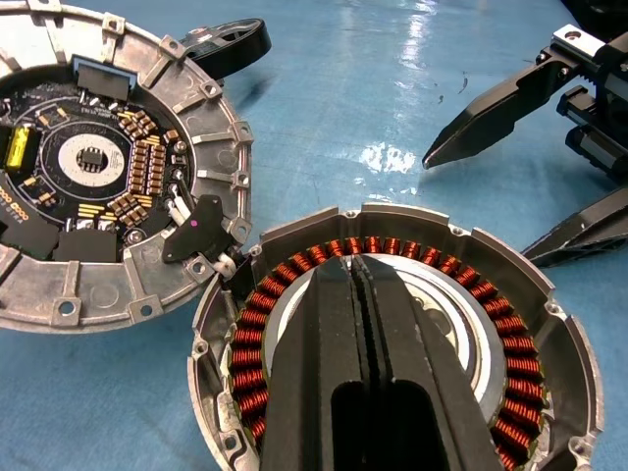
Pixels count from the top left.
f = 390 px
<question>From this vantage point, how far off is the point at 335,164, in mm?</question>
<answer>Approx. 195 millimeters.</answer>
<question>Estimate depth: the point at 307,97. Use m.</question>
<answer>Approx. 0.240 meters.</answer>
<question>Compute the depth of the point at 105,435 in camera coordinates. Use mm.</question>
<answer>Approx. 102 millimeters.</answer>
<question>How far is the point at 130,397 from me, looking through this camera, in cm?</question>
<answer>Approx. 11.0 centimeters.</answer>
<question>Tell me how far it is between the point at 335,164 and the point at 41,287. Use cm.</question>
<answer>Approx. 13.9 centimeters.</answer>
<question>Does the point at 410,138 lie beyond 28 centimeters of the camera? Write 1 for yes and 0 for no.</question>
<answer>0</answer>
